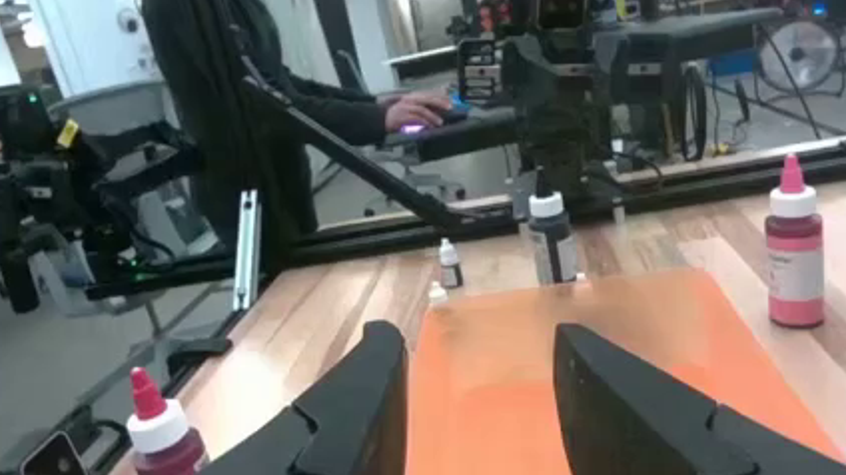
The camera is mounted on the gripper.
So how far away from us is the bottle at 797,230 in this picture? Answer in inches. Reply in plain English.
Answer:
The distance from the camera to the bottle at 797,230 is 16.8 inches.
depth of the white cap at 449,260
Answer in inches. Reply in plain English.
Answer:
The white cap at 449,260 sits 25.6 inches from the camera.
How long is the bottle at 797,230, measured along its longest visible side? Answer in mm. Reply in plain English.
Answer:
At full length, the bottle at 797,230 measures close to 119 millimeters.
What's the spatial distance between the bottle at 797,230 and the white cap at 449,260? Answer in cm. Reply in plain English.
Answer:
The vector from the bottle at 797,230 to the white cap at 449,260 has a length of 31.4 centimeters.
